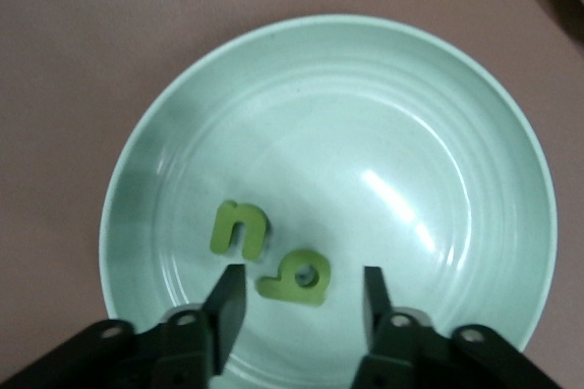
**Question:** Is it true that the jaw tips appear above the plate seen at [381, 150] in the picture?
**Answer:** no

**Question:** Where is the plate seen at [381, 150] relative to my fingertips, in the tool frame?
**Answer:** right: 36 mm; up: 59 mm; forward: 33 mm

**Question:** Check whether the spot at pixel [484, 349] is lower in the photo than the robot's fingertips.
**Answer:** yes

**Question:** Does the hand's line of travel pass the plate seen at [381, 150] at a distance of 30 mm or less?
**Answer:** no

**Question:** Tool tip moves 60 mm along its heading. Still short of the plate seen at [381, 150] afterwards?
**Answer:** no

